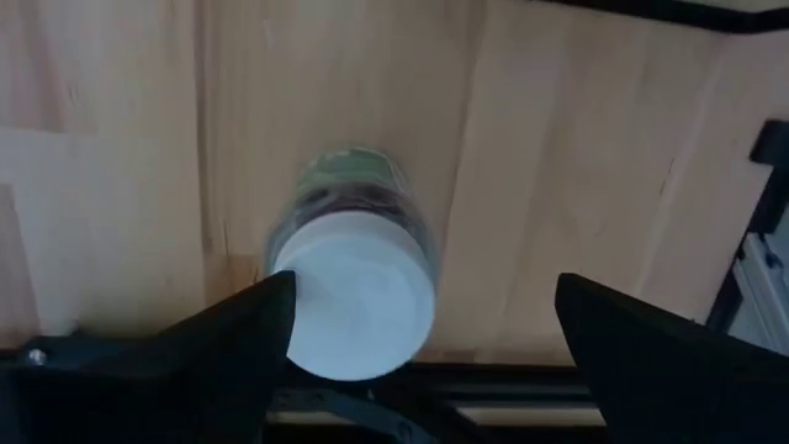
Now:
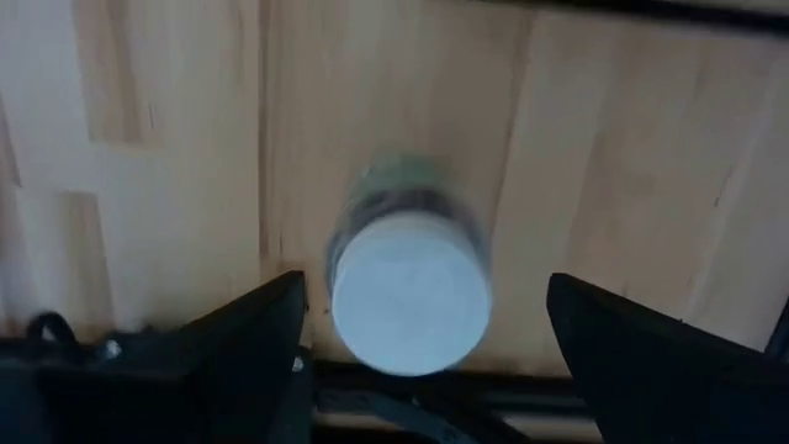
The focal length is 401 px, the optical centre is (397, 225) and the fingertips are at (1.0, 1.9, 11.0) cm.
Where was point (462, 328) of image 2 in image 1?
[404, 334]
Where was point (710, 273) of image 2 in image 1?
[654, 262]
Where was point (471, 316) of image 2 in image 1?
[414, 320]
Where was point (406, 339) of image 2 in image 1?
[347, 342]
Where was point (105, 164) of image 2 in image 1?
[20, 153]
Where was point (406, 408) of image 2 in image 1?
[362, 404]
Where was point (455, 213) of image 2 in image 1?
[400, 209]
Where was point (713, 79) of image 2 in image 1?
[658, 69]
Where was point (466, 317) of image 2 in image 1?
[409, 318]
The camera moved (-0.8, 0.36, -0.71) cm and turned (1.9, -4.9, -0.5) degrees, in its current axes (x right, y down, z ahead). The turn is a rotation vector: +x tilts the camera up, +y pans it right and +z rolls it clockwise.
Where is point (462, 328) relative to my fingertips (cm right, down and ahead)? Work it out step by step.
In image 1: (404, 334)
Lens distortion: small
With the camera's turn undone = (404, 334) rotated by (-1.9, 4.9, 0.5) degrees = (438, 349)
Disparity in x = 438 - 462 = -24 px
Pixels from centre = 438 - 397 = 41 px
Depth = (focal length * move right - pixels from centre * move ahead) / disparity = (401 * (-0.8) - 41 * (-0.71)) / (-24) = (-320.8 - (-29.11)) / (-24) = -291.69 / (-24) = 12.2 cm
Right of the camera = (x - centre x) * depth / focal length = (462 - 397) * 12.2 / 401 = 2.0 cm
Down from the camera = (y - centre y) * depth / focal length = (328 - 225) * 12.2 / 401 = 3.1 cm
Offset = (right, down, depth) - fingertips = (2.0, 3.1, 12.2) - (1.0, 1.9, 11.0) = (1.0, 1.2, 1.2) cm
Between the fingers? maybe
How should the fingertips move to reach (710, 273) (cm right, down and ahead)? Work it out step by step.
In image 1: (654, 262)
Lens distortion: small
With the camera's turn undone = (654, 262) rotated by (-1.9, 4.9, 0.5) degrees = (706, 281)
Disparity in y = 281 - 273 = 8 px, too small to triangulate
Estimated depth ≈ 25.5 cm
Right of the camera ≈ 20.2 cm
Down from the camera ≈ 3.1 cm
Offset = (right, down, depth) - fingertips = (20.2, 3.1, 25.5) - (1.0, 1.9, 11.0) = (19.2, 1.2, 14.5) cm
Between the fingers? no
